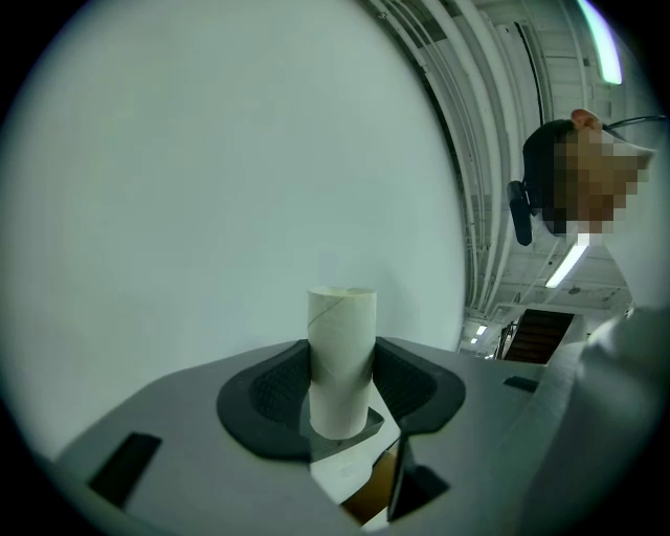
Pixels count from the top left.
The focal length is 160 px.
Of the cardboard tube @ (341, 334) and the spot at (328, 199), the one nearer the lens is the cardboard tube @ (341, 334).
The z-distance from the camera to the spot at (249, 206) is 12.8 centimetres.
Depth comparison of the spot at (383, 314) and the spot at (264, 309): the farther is the spot at (383, 314).
